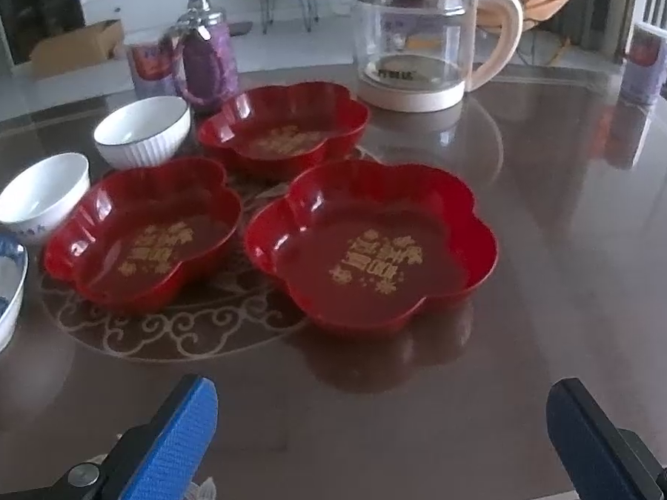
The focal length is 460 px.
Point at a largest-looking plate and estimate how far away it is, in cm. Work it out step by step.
Pixel: (368, 244)
Edges: (285, 285), (470, 192)
Span in pixels = √((470 - 285)² + (285 - 192)²) = 207 px
Actual span ≈ 16.4 cm
Distance from the camera = focal length × actual span / span in pixels = 460 × 16.4 / 207 = 36.4 cm
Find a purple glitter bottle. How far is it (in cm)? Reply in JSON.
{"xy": [204, 34], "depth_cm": 47.4}
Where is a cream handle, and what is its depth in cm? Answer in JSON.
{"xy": [504, 1], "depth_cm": 48.6}
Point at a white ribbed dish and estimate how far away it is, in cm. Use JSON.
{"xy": [125, 131], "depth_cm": 46.5}
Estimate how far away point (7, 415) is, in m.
0.247
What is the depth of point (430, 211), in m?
0.386
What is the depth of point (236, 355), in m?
0.298
